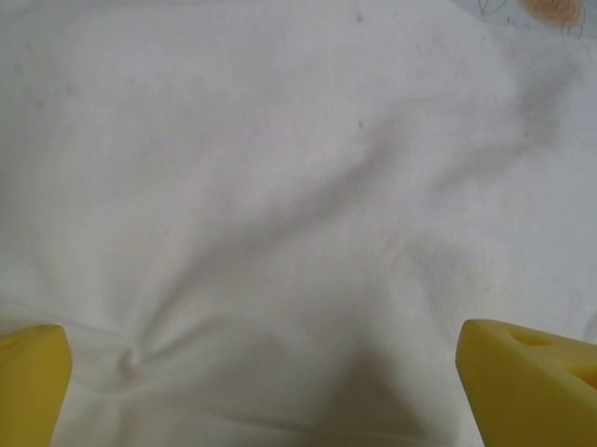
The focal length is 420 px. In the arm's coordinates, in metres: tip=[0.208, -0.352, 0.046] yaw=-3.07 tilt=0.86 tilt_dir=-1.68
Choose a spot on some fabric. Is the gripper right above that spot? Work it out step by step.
Fabric: at (262, 198)
Spot straight below the gripper: (242, 346)
Gap right in the image ≈ 0.006 m
Gap up in the image ≈ 0.046 m
Image right, in the arm's axes = (cos(yaw), sin(yaw)) = (cos(-3.07), sin(-3.07)) = (-0.997, -0.072)
Image up, in the arm's axes = (-sin(yaw), cos(yaw)) = (0.072, -0.997)
Move = gap right · image right + gap up · image up = 0.006 · (-0.997, -0.072) + 0.046 · (0.072, -0.997) = (-0.003, -0.046) m
New position = tip + move = (0.208, -0.352) + (-0.003, -0.046) = (0.205, -0.398) m
Length of the move = √((-0.003)² + (-0.046)²) = 0.046 m
Lined up (within 0.02 m)? 0.046 ≥ 0.02, so no
